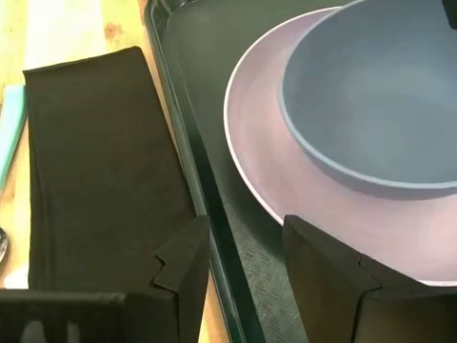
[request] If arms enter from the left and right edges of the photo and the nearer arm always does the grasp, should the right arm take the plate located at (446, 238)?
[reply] yes
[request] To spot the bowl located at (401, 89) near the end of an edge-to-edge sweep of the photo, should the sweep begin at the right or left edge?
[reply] left
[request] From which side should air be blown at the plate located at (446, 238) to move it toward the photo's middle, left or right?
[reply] right
